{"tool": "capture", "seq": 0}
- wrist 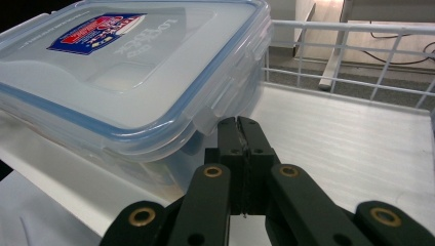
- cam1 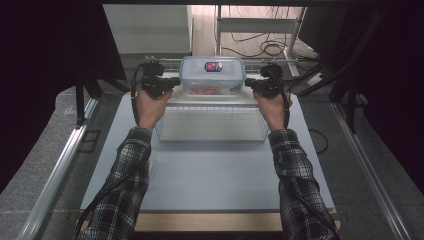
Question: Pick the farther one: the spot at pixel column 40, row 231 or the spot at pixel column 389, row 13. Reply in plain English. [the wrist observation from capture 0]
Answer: The spot at pixel column 389, row 13 is more distant.

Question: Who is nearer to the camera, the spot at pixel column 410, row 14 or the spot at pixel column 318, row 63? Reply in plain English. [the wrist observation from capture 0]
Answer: Going with the spot at pixel column 410, row 14.

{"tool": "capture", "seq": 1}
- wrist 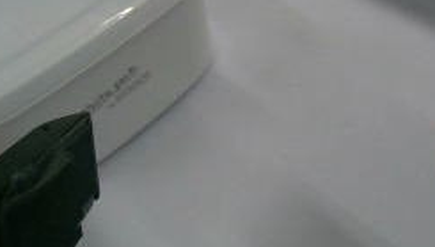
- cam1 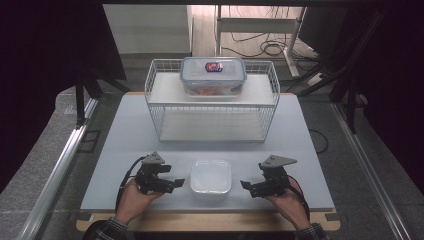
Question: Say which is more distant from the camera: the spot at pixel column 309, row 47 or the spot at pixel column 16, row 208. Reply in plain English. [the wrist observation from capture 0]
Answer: The spot at pixel column 309, row 47.

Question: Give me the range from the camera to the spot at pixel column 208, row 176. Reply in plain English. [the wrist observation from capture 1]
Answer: The spot at pixel column 208, row 176 sits about 15.6 centimeters away.

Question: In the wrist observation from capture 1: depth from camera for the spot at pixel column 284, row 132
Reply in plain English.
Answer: The depth is 16.1 centimeters.

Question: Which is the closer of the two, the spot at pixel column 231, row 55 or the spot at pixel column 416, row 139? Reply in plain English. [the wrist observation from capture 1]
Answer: The spot at pixel column 416, row 139, I think.

